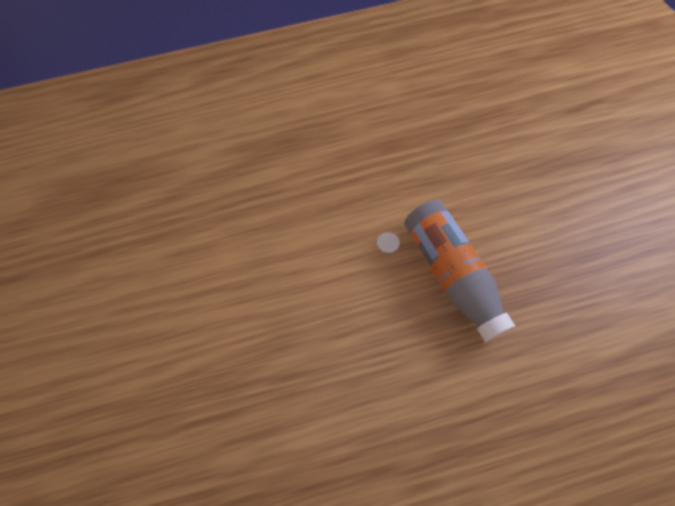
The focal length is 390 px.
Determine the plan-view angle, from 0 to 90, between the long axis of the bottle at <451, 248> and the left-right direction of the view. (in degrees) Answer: 66 deg
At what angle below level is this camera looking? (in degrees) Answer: 64 deg
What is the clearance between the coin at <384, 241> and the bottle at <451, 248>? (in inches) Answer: 0.6 inches
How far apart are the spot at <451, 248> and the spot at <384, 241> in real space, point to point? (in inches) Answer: 3.1 inches
